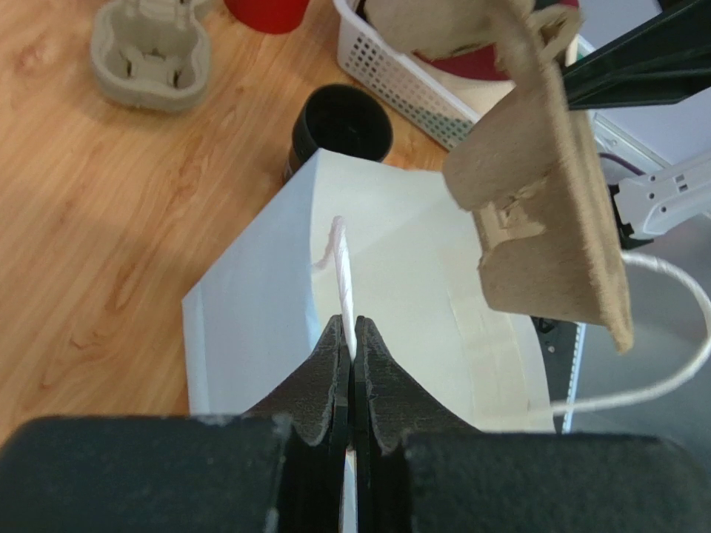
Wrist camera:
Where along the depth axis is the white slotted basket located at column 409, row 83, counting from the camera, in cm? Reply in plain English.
Roughly 56.8 cm.
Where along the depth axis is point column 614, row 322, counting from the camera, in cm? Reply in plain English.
Roughly 13.7 cm.
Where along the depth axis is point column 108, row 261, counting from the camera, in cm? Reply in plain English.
Roughly 44.9 cm.
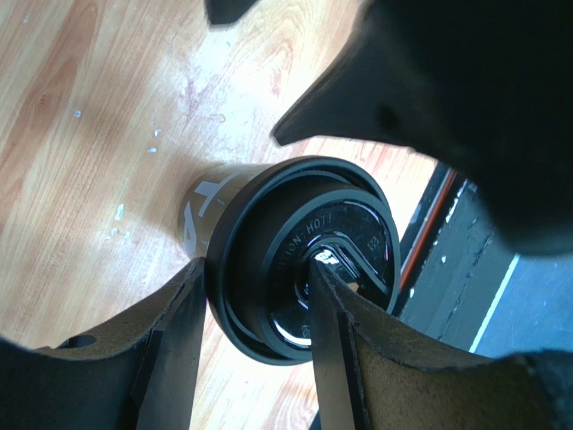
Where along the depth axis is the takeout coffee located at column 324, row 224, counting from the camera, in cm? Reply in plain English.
Roughly 14.2 cm.
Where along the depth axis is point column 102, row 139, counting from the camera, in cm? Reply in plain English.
Roughly 19.3 cm.
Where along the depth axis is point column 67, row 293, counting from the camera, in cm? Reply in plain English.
Roughly 20.0 cm.
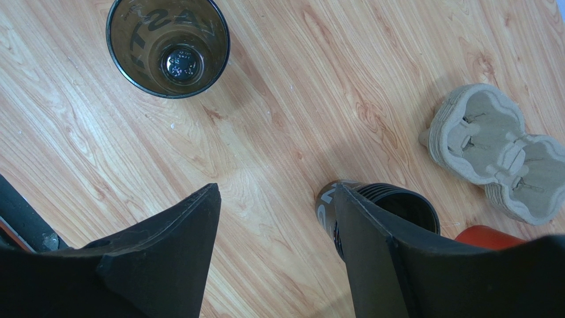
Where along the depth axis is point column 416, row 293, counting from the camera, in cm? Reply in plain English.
Roughly 6.3 cm.
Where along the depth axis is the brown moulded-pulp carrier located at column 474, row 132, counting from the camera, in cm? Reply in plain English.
Roughly 37.0 cm.
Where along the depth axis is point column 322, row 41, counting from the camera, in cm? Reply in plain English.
Roughly 33.7 cm.
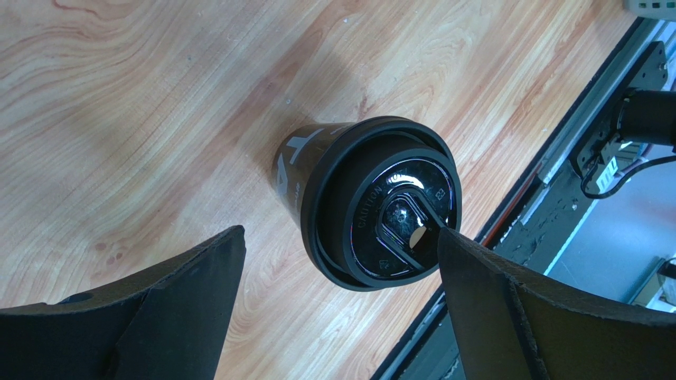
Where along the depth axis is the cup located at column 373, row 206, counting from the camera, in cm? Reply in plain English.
Roughly 14.8 cm.
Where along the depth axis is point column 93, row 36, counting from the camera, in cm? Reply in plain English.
Roughly 17.5 cm.
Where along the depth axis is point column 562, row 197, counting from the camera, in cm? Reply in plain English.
Roughly 43.1 cm.
